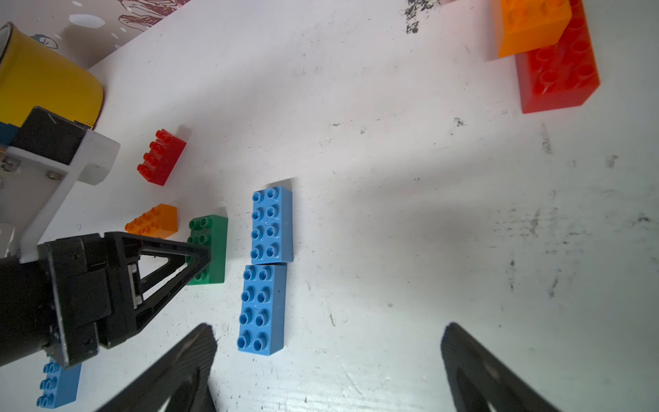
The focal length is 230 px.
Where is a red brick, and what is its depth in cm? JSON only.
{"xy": [162, 157], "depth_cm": 29.8}
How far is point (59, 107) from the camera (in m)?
0.393
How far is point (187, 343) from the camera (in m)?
0.081
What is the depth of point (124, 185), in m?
0.353
